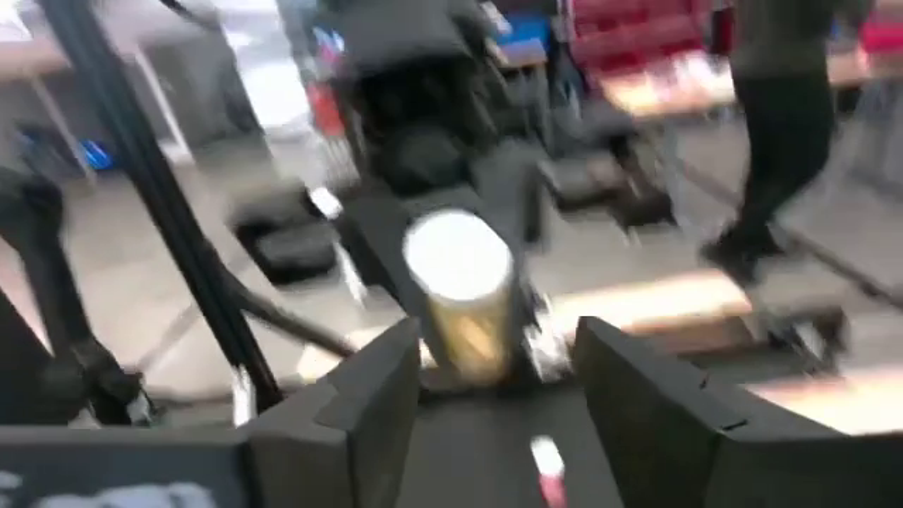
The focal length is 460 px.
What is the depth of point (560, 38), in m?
3.828
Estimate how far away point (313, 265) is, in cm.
22.6
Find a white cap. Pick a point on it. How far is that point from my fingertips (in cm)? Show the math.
Where the fingertips would meet: pixel (498, 334), depth ≈ 10.9 cm
White cap: pixel (459, 258), depth ≈ 13.1 cm
Forward = object depth - fingertip depth = 13.1 - 10.9 = 2.2 cm
Right of the fingertips ≈ -0.9 cm
Down from the fingertips ≈ -1.8 cm
Distance = √(forward² + right² + down²) = √(2.2² + (-0.9)² + (-1.8)²) = 3.0 cm
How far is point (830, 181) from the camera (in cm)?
282.3
